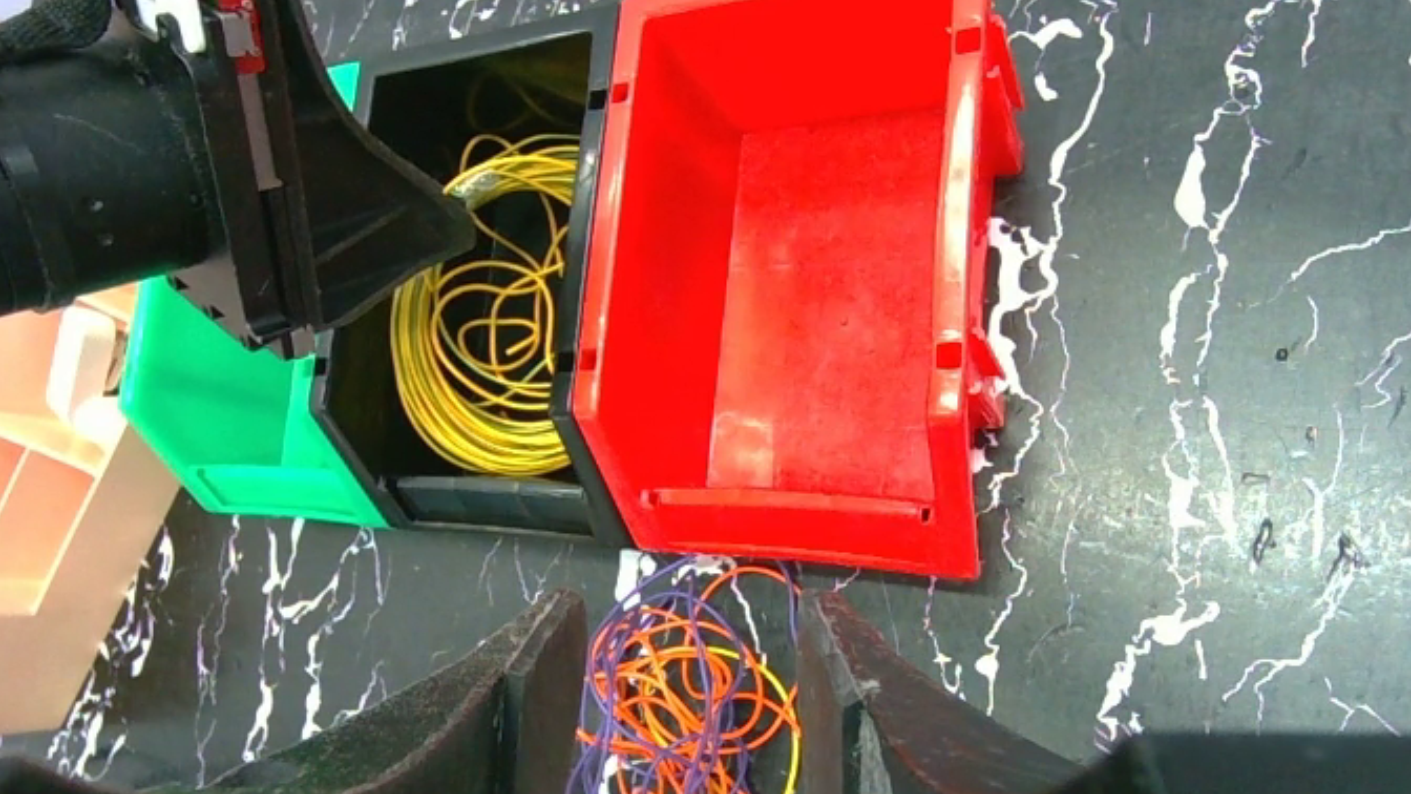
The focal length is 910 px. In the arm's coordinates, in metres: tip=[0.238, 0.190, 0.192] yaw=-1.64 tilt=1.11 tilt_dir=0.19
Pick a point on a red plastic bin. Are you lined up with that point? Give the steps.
Red plastic bin: at (788, 377)
Going straight down, the gripper lands at: (947, 637)
Gap right in the picture ~ -0.053 m
Gap up in the picture ~ 0.097 m
Picture right, in the arm's axes = (cos(yaw), sin(yaw)) = (cos(-1.64), sin(-1.64)) = (-0.069, -0.998)
Picture up, in the arm's axes = (-sin(yaw), cos(yaw)) = (0.998, -0.069)
Move = gap right * picture right + gap up * picture up = -0.053 * (-0.069, -0.998) + 0.097 * (0.998, -0.069) = (0.100, 0.046) m
Goal = tip + move = (0.238, 0.190) + (0.100, 0.046) = (0.338, 0.236) m
Length of the move = sqrt(0.100**2 + 0.046**2) = 0.110 m
Lined up (within 0.02 m)? 0.110 >= 0.02, so no
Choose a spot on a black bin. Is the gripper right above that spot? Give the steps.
Black bin: at (431, 89)
Going straight down, the gripper lands at: (947, 637)
Gap right in the picture ~ -0.170 m
Gap up in the picture ~ 0.211 m
Picture right, in the arm's axes = (cos(yaw), sin(yaw)) = (cos(-1.64), sin(-1.64)) = (-0.069, -0.998)
Picture up, in the arm's axes = (-sin(yaw), cos(yaw)) = (0.998, -0.069)
Move = gap right * picture right + gap up * picture up = -0.170 * (-0.069, -0.998) + 0.211 * (0.998, -0.069) = (0.222, 0.155) m
Goal = tip + move = (0.238, 0.190) + (0.222, 0.155) = (0.460, 0.345) m
Length of the move = sqrt(0.222**2 + 0.155**2) = 0.271 m
Lined up (within 0.02 m)? 0.271 >= 0.02, so no
